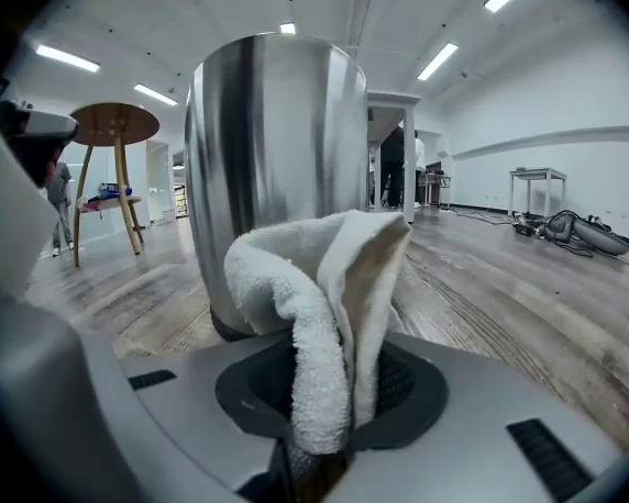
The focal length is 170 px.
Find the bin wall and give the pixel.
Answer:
(273, 148)

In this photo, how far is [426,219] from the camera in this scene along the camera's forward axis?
1109 millimetres

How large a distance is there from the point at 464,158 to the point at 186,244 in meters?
5.495

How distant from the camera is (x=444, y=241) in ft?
1.574

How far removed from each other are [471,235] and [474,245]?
0.207 metres

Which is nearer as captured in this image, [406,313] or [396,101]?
[406,313]

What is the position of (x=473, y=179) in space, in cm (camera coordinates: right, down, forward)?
(386.9, -175.8, 278.5)

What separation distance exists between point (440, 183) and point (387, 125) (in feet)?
12.126

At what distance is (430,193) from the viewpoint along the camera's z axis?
4.195 metres

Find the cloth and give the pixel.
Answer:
(320, 291)

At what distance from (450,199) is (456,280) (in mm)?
5399

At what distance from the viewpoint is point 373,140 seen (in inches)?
47.11

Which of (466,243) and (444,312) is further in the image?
(466,243)

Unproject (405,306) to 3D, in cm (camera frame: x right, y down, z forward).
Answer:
(11.9, 7.5, 19.5)

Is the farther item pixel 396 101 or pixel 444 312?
pixel 396 101

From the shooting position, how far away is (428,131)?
3.263m

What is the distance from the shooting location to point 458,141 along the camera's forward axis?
2848 millimetres

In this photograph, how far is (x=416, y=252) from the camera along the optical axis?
1.302 feet

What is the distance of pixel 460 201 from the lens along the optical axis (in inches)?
133.89
